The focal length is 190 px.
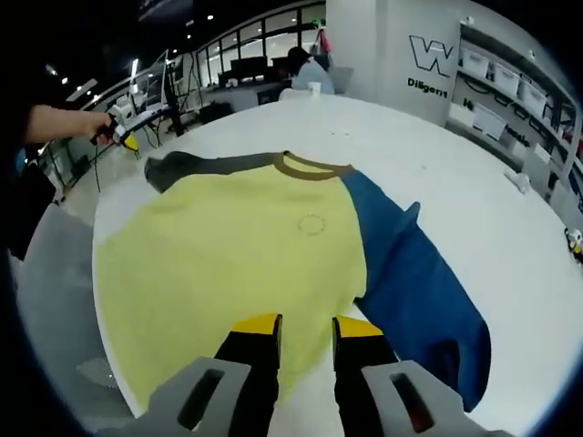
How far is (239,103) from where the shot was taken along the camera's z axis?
1.930 metres

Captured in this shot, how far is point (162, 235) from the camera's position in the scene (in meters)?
0.219

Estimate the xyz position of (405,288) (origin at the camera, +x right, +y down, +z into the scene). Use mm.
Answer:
(100, 58, 162)

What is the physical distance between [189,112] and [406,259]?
4.660 m

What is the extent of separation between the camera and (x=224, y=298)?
0.542 ft

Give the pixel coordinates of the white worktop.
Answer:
(473,218)

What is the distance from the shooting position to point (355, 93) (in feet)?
6.413

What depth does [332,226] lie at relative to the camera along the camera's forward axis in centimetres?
21.8

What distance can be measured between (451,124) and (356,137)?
1720mm

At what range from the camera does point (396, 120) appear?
571 mm

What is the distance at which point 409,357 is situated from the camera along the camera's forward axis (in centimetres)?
11.9

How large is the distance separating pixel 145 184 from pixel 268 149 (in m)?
0.296

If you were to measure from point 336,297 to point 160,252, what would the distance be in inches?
8.58

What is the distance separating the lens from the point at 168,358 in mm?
117

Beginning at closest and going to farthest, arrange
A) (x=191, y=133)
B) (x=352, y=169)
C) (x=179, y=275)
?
(x=179, y=275)
(x=352, y=169)
(x=191, y=133)

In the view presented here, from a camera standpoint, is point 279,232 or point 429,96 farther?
point 429,96

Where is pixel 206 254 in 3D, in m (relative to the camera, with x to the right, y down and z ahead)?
(-0.109, 0.030, 0.199)
